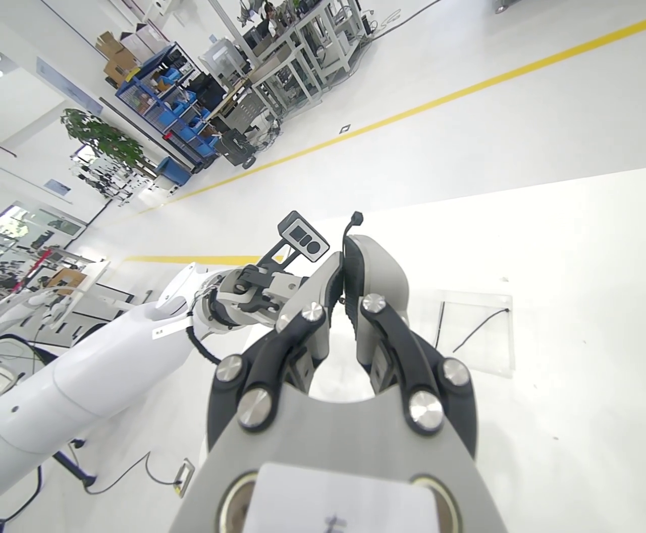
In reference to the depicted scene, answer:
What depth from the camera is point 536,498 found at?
223 millimetres

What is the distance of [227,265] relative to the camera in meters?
2.19

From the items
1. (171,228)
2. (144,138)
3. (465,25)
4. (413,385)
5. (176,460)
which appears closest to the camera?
(413,385)

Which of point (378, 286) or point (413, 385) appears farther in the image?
point (378, 286)

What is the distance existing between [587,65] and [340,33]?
115.73 inches

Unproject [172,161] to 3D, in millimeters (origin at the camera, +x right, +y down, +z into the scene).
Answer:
(-3349, -1727, 4436)

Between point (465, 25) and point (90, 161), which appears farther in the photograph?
point (90, 161)

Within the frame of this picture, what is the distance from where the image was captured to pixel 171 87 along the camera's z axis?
12.239 ft

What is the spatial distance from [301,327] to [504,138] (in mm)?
1822

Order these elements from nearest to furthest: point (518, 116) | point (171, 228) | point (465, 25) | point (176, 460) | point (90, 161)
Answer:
point (176, 460), point (518, 116), point (465, 25), point (171, 228), point (90, 161)

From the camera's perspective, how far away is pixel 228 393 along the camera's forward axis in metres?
0.07

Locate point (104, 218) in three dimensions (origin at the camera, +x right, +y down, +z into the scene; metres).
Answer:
(-5.257, -0.684, 4.976)

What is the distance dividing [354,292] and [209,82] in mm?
5055

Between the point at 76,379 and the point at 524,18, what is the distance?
10.766 feet

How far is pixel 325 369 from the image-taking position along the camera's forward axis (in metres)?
0.41

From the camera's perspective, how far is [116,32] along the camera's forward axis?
143.59 inches

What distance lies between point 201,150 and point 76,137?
1860 mm

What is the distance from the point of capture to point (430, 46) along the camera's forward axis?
253.2cm

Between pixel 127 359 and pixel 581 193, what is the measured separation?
2.154ft

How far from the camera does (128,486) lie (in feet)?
4.37

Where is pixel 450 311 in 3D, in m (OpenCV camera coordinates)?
(0.173, 0.099, 0.357)

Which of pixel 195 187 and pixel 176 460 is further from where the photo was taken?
pixel 195 187

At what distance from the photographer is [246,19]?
2777 millimetres
